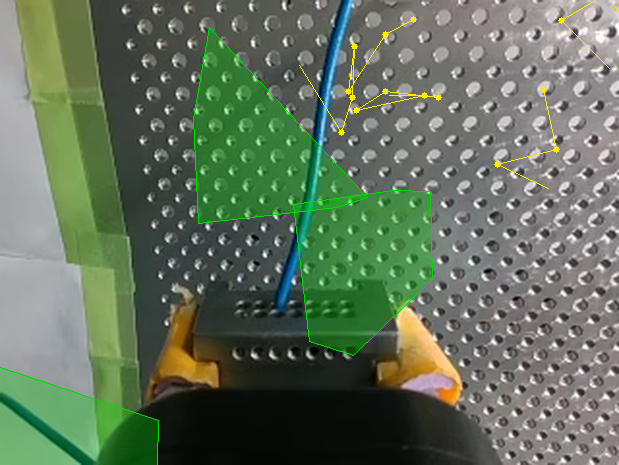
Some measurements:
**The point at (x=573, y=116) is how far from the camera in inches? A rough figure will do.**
Close to 14 inches.

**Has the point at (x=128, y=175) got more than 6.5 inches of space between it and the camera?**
yep

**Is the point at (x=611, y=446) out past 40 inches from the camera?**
nope

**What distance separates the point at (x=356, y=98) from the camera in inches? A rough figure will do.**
Roughly 14 inches from the viewpoint.

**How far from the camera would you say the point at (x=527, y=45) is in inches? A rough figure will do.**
Estimated at 13 inches.

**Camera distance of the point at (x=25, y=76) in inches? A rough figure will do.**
15 inches.

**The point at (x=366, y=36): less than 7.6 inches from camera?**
nope

